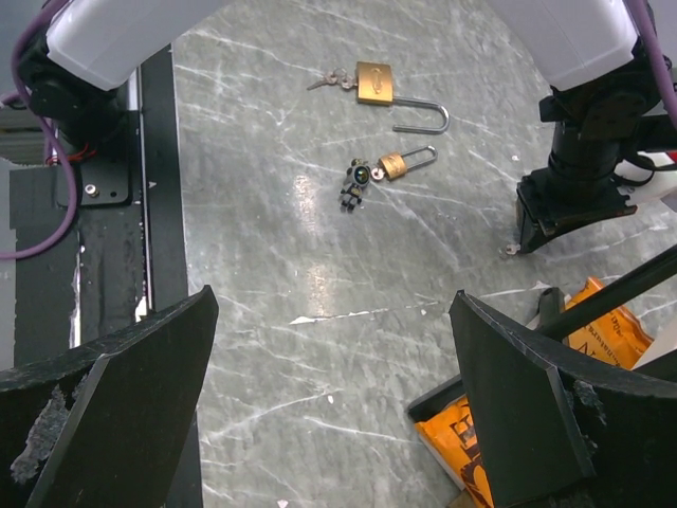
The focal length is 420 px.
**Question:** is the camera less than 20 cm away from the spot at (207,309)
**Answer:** yep

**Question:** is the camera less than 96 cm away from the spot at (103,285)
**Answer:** yep

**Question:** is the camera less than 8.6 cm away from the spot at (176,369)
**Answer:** nope

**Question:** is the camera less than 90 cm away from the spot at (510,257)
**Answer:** yep

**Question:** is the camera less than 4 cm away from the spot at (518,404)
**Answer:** nope

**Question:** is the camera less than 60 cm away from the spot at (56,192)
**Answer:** yep

